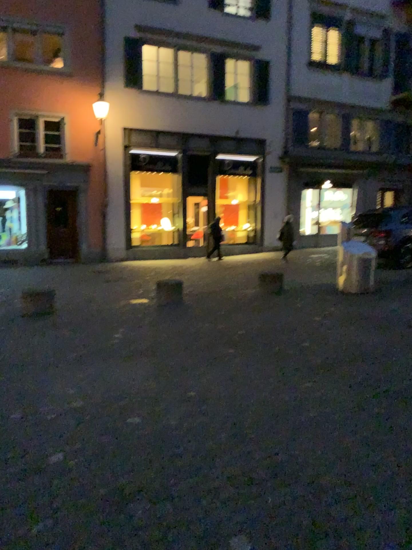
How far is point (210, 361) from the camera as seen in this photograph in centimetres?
448

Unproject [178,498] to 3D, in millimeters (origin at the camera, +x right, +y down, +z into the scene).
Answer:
(-129, 1097, 2176)

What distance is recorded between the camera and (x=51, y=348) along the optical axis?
4.98m

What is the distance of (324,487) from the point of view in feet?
7.38

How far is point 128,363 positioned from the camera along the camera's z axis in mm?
4457

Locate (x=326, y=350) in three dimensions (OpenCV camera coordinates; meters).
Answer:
(1.27, 0.85, 4.76)

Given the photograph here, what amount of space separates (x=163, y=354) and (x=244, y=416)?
1.76 meters

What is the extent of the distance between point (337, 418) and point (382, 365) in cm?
133

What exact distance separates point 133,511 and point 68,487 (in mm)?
423

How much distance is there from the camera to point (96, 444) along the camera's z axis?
109 inches

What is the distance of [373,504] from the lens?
2.11m

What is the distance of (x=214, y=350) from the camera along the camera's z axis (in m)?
4.85

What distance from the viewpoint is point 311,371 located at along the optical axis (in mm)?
4094

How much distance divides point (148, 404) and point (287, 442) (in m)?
1.14

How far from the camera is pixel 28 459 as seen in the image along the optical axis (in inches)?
102

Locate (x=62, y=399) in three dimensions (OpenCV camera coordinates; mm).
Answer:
(-1110, 1014, 3531)

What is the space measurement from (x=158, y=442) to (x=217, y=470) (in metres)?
0.49
